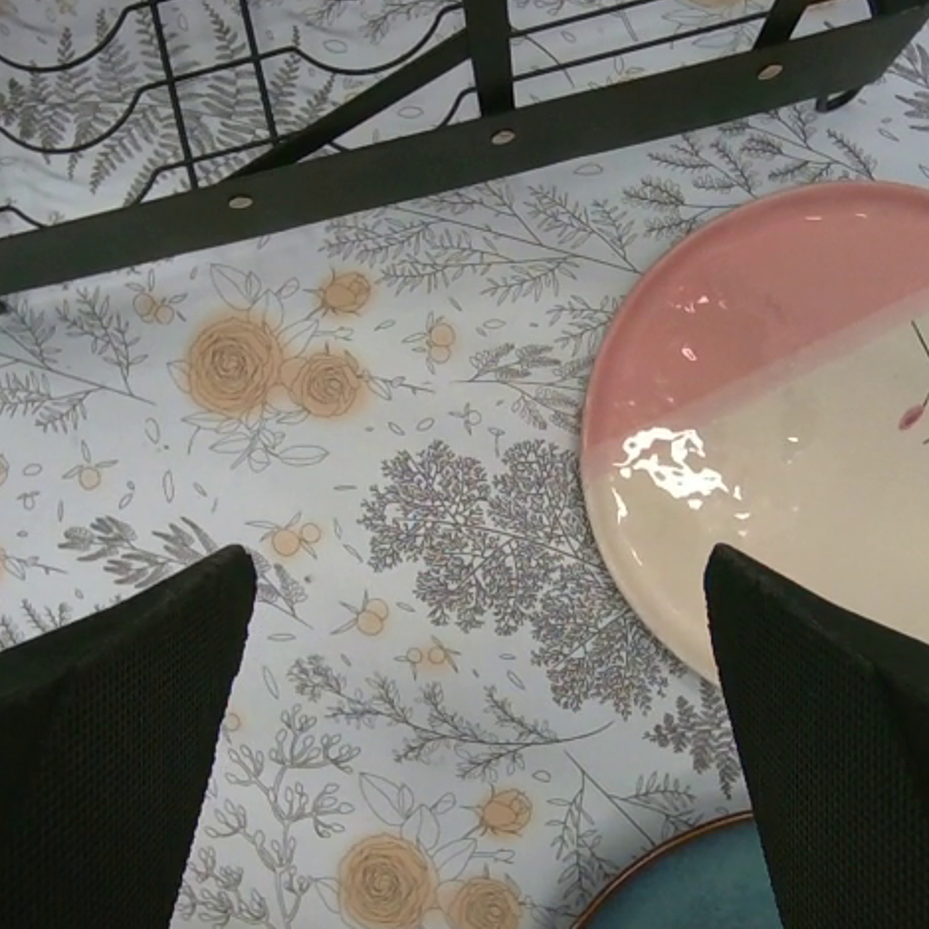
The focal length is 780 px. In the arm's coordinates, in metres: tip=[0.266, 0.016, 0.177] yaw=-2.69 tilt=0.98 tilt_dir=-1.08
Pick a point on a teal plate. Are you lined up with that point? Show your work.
Teal plate: pixel (702, 880)
Where the gripper would land, going straight down: (503, 551)
Offset right in the image ≈ 0.073 m
Offset up in the image ≈ -0.118 m
Image right, in the arm's axes = (cos(yaw), sin(yaw)) = (cos(-2.69), sin(-2.69)) = (-0.900, -0.436)
Image up, in the arm's axes = (-sin(yaw), cos(yaw)) = (0.436, -0.900)
Move = offset right × image right + offset up × image up = 0.073 × (-0.900, -0.436) + (-0.118) × (0.436, -0.900) = (-0.117, 0.074) m
Goal = tip + move = (0.266, 0.016) + (-0.117, 0.074) = (0.149, 0.090) m
Length of the move = √((-0.117)² + 0.074²) = 0.138 m
Lined up (within 0.02 m)? 0.138 ≥ 0.02, so no
